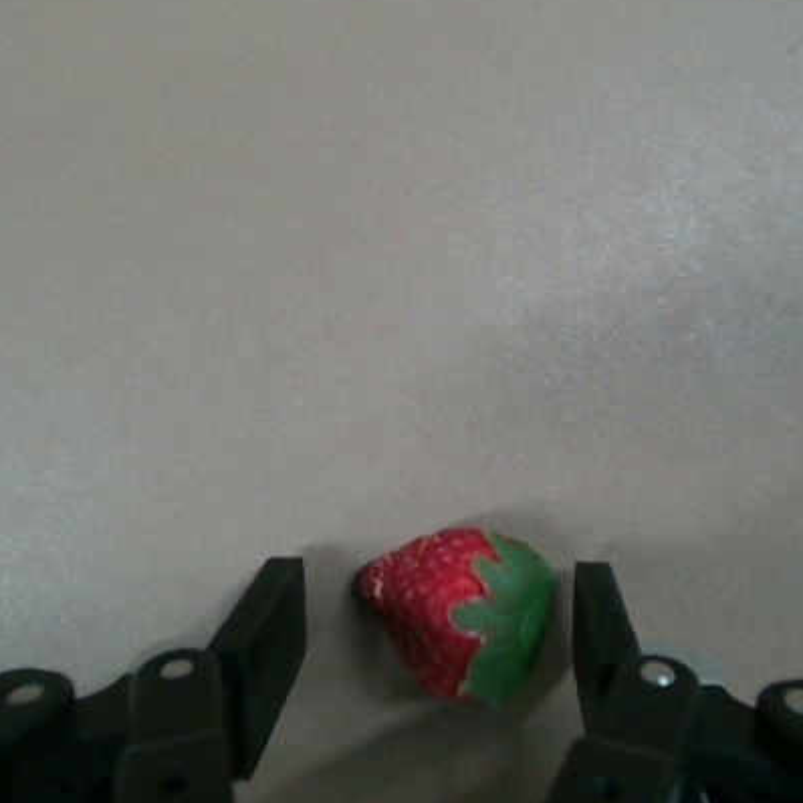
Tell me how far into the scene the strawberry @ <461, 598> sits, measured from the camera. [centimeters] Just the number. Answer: 13.7
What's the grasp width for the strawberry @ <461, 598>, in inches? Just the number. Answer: 1.2
